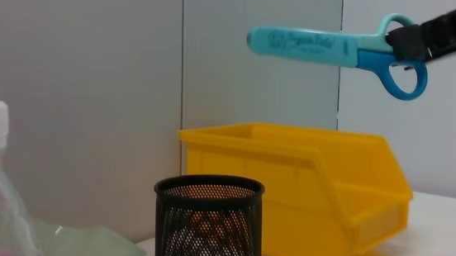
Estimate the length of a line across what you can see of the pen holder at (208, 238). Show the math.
Actual size ≈ 7.5 cm
Opposite edges: (155, 239), (261, 239)
Size in pixels = 261 − 155 = 106 px
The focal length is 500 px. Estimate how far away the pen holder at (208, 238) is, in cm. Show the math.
Distance = focal length × actual size / size in pixels = 500 × 7.5 / 106 = 35.4 cm
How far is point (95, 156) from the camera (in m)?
0.500
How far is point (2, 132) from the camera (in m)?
0.180
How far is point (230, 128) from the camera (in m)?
0.633
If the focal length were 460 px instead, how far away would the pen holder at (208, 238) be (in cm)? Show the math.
Distance = focal length × actual size / size in pixels = 460 × 7.5 / 106 = 32.5 cm
